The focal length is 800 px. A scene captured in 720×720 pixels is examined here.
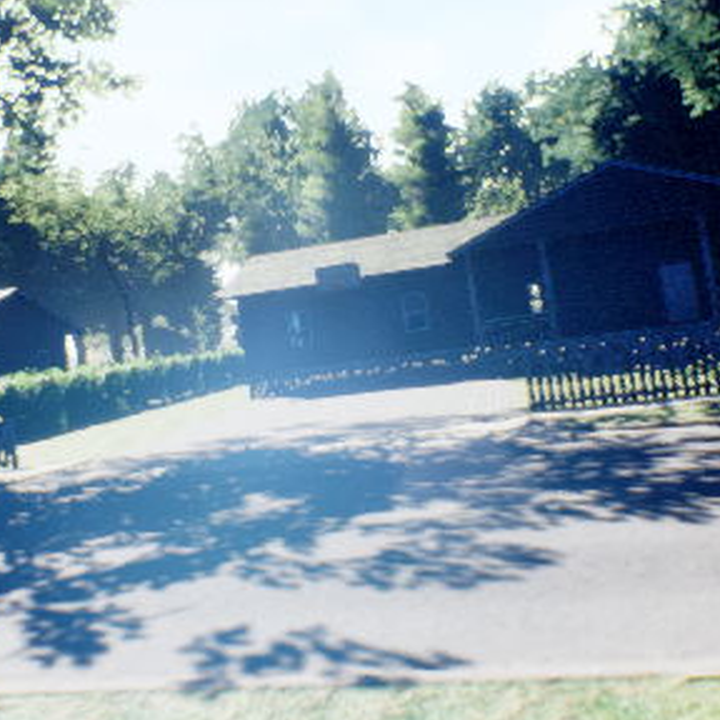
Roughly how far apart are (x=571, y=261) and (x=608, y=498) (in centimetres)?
2450

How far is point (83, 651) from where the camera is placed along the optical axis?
20.7 feet

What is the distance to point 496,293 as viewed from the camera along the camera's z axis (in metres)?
32.9

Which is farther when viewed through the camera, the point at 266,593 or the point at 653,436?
the point at 653,436

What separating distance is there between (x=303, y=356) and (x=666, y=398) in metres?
19.9

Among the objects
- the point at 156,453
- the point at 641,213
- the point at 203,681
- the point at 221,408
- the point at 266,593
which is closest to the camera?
the point at 203,681

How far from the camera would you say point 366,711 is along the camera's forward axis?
181 inches

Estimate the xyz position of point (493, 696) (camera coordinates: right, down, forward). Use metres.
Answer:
(0.70, 1.80, 4.62)

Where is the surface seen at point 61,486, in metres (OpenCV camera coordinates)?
(-5.83, 2.41, 15.30)

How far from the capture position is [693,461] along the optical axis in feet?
34.8

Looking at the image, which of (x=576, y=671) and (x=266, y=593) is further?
(x=266, y=593)

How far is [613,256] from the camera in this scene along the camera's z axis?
3211 cm

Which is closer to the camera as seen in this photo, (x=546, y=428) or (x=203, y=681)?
(x=203, y=681)

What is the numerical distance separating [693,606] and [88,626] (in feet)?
15.5

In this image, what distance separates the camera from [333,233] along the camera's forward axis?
6706cm

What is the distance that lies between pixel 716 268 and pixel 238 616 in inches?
1152

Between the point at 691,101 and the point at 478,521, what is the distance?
38.0 meters

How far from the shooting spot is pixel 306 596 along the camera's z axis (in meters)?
7.03

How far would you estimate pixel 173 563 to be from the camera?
8.57 m

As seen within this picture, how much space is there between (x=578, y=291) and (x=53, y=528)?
997 inches

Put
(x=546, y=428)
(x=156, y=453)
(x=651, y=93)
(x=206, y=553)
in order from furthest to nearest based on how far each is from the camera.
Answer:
1. (x=651, y=93)
2. (x=156, y=453)
3. (x=546, y=428)
4. (x=206, y=553)

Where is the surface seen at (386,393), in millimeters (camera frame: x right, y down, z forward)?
(804, 1065, 28059)

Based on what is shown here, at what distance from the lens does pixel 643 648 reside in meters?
5.32
